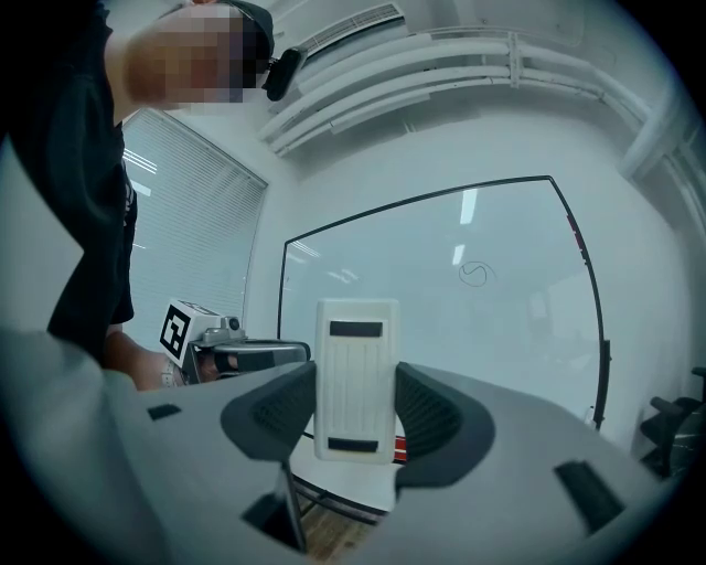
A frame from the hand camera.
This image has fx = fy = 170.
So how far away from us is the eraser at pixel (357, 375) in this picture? 0.107 m.
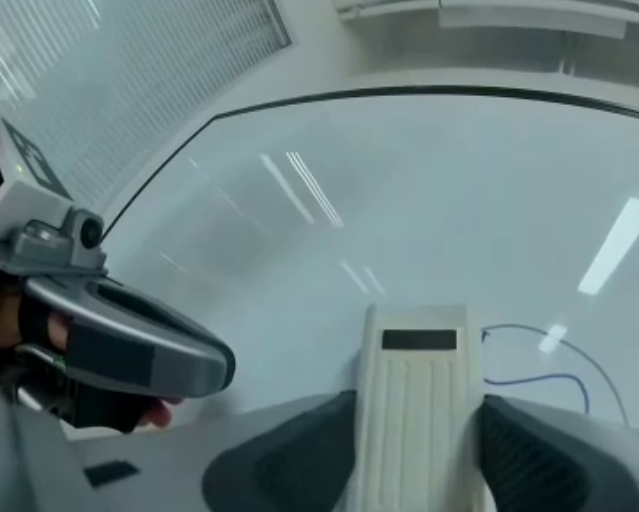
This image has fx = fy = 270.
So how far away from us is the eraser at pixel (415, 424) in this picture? 0.087 m.
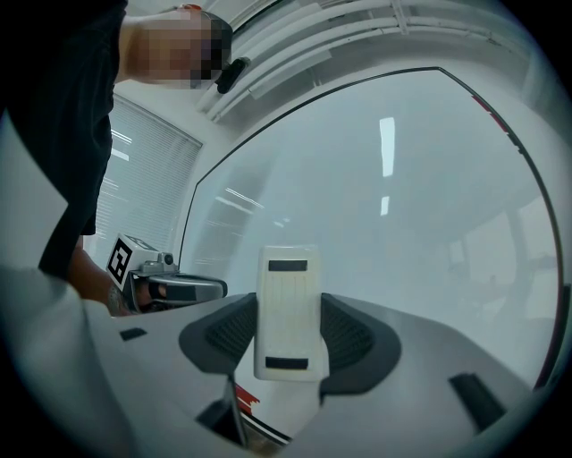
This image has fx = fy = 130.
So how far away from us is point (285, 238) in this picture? 0.256 m.
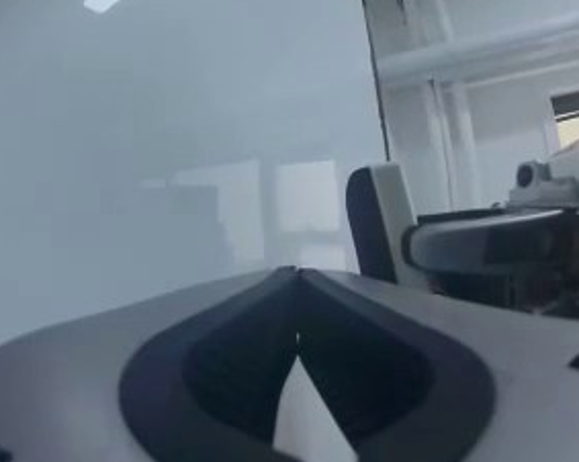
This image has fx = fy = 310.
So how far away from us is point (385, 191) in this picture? 0.170 m.
